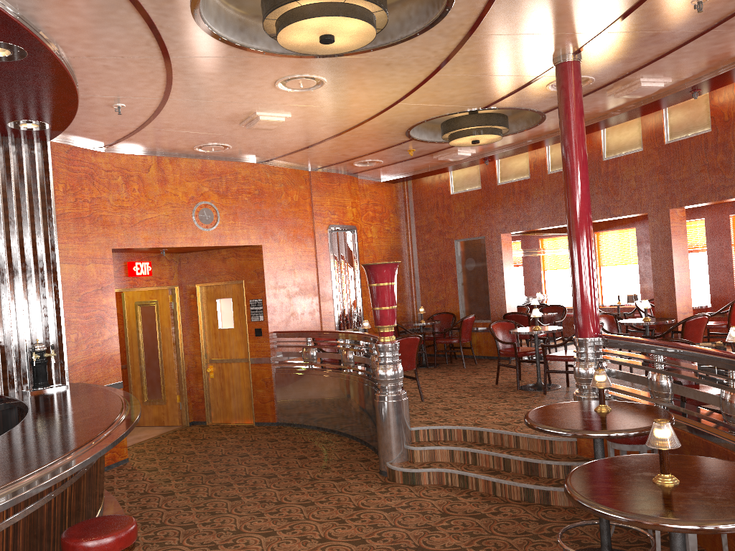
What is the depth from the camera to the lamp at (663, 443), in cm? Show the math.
Edges: (658, 418), (671, 487)
Physical size across the view ≈ 28.3 cm
Apparent size = √((671 - 658)² + (487 - 418)²) = 70 px
Focal length ≈ 640 px
Distance from the camera = focal length · physical size / apparent size = 640 · 28.3 / 70 = 258.7 cm
